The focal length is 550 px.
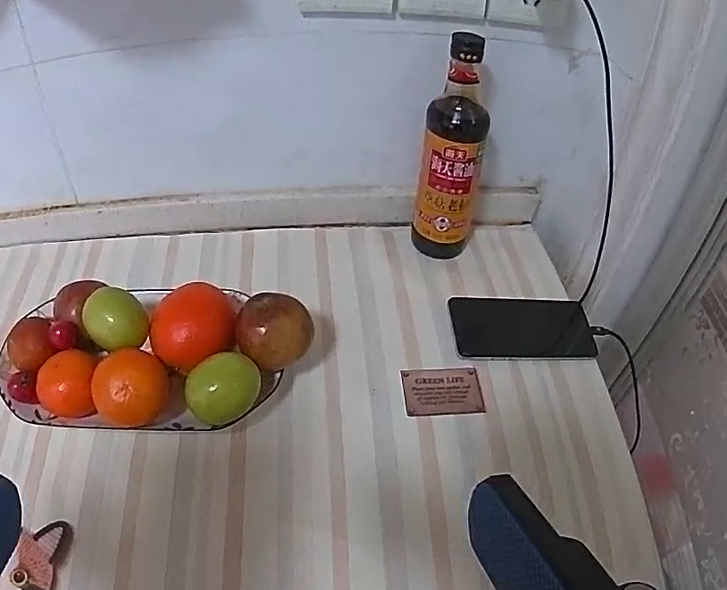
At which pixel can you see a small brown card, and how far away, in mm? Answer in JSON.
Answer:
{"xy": [446, 392], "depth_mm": 506}

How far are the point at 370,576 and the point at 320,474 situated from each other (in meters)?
0.10

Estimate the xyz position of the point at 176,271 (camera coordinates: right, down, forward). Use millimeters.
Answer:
(-204, -27, 581)

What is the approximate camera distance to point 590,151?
62.9 centimetres

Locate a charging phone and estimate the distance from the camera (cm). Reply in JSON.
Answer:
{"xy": [522, 328], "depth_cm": 56.0}

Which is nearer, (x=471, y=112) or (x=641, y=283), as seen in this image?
(x=471, y=112)

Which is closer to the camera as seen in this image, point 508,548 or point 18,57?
point 508,548

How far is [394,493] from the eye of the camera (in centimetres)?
43.3

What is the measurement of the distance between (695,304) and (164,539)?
0.58 metres

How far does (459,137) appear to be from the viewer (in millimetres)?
516

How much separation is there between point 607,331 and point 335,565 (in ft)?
1.26

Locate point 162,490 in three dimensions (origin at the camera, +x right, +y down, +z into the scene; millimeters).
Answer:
(-160, 161, 411)

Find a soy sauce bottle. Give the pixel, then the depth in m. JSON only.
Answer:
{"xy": [453, 162], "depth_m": 0.534}

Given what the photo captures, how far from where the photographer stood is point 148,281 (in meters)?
0.57

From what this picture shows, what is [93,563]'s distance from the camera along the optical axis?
14.06 inches

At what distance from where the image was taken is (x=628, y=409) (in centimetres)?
62.9

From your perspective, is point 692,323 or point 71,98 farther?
point 692,323

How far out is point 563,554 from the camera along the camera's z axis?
8.7cm

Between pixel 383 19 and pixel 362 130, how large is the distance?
0.13m

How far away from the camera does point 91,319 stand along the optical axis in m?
0.42

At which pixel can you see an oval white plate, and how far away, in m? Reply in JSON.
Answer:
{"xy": [33, 414], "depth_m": 0.420}
